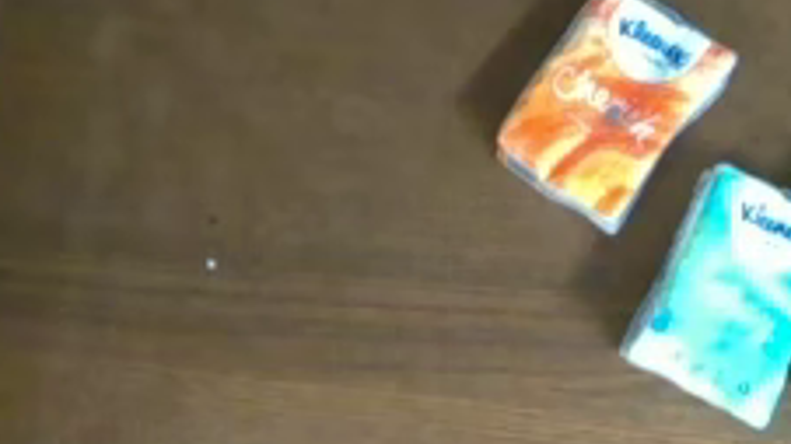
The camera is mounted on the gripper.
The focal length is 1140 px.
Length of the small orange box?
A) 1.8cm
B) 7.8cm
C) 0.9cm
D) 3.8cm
B

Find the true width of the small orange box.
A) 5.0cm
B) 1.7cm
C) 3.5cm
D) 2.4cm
A

